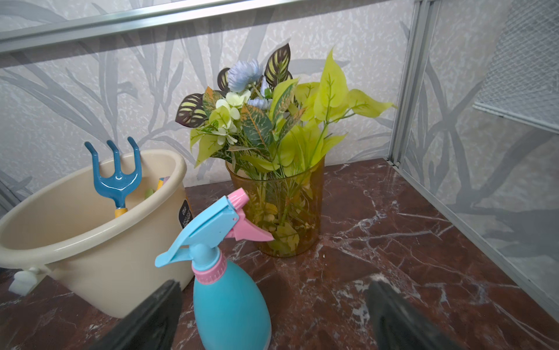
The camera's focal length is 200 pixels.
Question: Can you confirm the blue fork near (117, 179) lies to the right of the end effector?
Answer: No

Question: By how much, and which way, is the light-blue spray bottle near (229, 300) off to the side of the gripper?
Answer: 4.4 centimetres to the left

Question: What forward distance along the approach axis separates the fingertips from the blue fork near (117, 179)?
Answer: 23.2 centimetres

Question: How much further along its pointing direction must the tool tip go to reach the level of the light-blue spray bottle near (229, 300)?
Answer: 6.1 centimetres

